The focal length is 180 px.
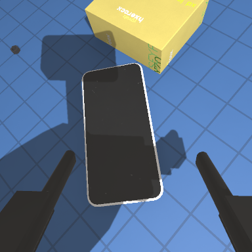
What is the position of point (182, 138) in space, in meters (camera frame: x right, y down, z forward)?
(0.055, 0.012, 0.171)

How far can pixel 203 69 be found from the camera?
0.190 m

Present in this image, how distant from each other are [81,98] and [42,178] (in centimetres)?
9.3

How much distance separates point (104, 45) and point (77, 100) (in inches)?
3.04

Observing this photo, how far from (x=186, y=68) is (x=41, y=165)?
0.607 feet

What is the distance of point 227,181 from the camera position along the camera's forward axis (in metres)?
0.154

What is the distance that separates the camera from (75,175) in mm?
174

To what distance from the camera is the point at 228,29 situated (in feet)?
0.657

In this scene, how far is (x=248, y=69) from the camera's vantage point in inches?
7.20

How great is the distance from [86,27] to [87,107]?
11.9 centimetres

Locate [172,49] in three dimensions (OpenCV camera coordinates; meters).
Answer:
(0.047, -0.078, 0.179)

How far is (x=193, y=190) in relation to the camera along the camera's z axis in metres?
0.156

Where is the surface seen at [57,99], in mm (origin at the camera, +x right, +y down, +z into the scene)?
(-79, -31, 203)

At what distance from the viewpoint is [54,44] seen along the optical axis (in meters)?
0.229

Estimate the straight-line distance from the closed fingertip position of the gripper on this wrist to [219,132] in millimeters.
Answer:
91

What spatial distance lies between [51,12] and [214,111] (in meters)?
0.250

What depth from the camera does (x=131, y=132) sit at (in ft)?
0.561

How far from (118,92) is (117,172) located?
3.21 inches

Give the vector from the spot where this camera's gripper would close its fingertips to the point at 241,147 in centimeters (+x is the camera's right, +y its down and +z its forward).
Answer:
(9.9, -0.4, 3.0)

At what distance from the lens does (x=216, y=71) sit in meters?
0.187
